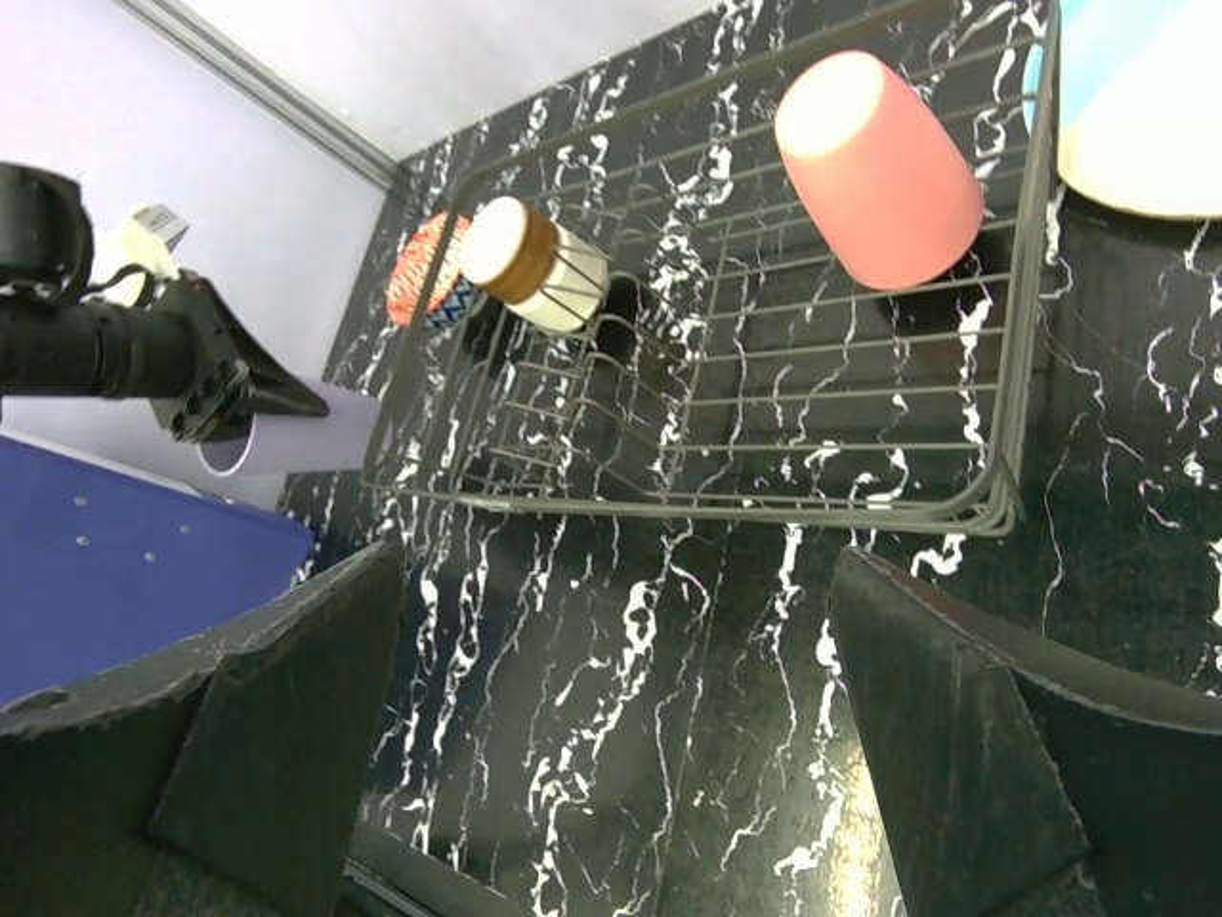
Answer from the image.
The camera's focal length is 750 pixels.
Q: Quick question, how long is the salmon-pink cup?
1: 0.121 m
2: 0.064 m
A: 1
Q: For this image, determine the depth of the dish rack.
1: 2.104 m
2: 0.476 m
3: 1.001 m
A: 2
